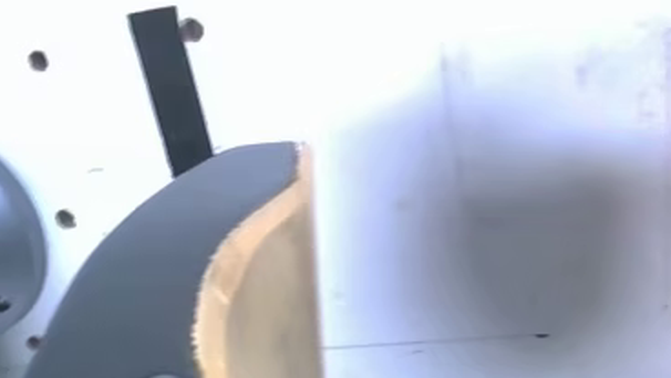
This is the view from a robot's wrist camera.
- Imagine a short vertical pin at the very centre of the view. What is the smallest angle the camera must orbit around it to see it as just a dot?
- 23 degrees
